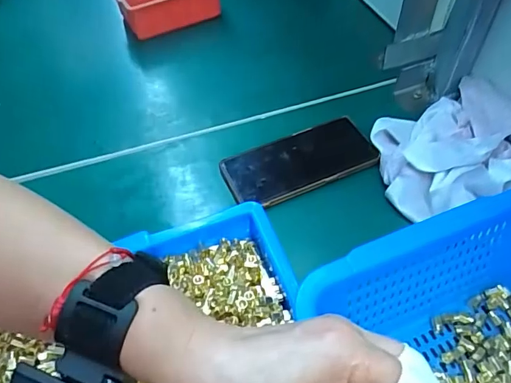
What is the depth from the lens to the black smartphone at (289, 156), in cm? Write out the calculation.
Edge pixels: (229, 190), (366, 139)
Physical size parallel to the image plane ≈ 15.7 cm
Size in pixels = √((366 - 229)² + (190 - 139)²) = 146 px
Focal length ≈ 440 px
Depth = focal length × physical size / size in pixels = 440 × 15.7 / 146 = 47.3 cm
